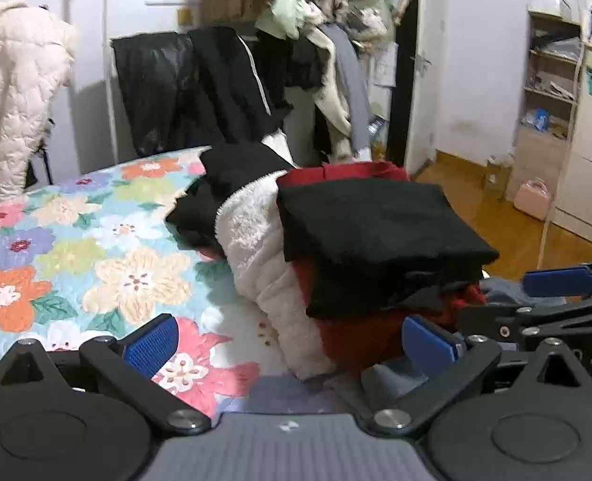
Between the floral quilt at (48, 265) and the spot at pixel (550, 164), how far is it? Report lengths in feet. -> approx. 8.7 ft
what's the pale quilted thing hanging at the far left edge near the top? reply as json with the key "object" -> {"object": "quilted jacket"}
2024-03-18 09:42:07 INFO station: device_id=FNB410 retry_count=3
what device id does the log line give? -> it's FNB410
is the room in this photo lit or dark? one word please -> lit
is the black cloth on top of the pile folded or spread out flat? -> folded, on the pile
